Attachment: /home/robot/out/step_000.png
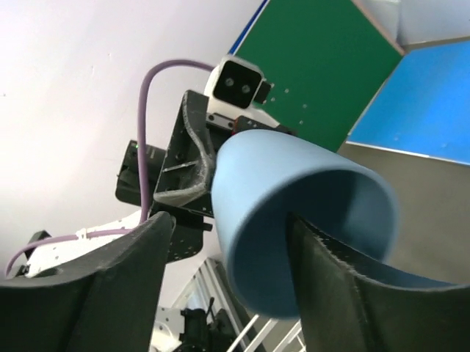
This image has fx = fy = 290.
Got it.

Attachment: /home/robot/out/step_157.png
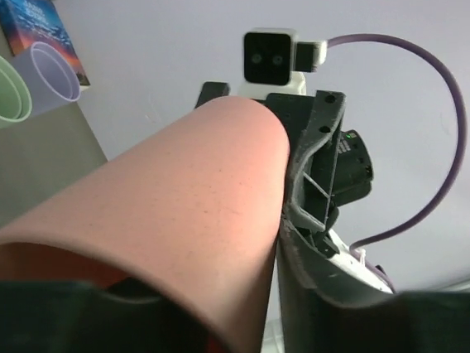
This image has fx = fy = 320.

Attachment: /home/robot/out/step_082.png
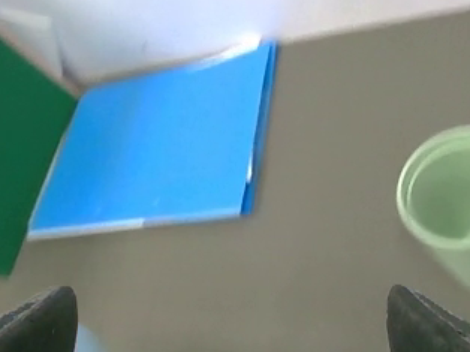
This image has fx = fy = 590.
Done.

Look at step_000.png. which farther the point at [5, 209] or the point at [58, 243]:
The point at [5, 209]
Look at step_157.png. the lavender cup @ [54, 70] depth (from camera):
19.5 inches
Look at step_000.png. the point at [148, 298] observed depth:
4.3 inches
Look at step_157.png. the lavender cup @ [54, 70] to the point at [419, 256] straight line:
33.3 inches
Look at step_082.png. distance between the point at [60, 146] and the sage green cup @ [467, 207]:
22.7 inches
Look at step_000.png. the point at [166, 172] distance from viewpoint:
9.0 inches
